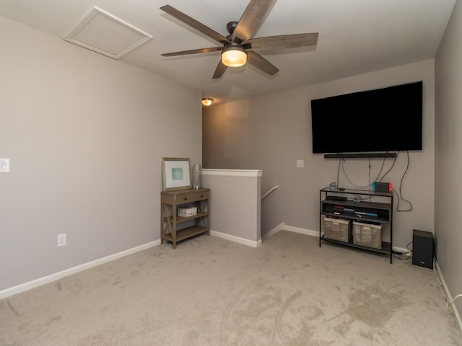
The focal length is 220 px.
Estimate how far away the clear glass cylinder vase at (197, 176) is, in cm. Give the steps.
Edges: (197, 163), (197, 189)
Real size ≈ 40.8 cm
Apparent size = 189 - 163 = 26 px
Distance from the camera = focal length * real size / apparent size = 220 * 40.8 / 26 = 345.2 cm
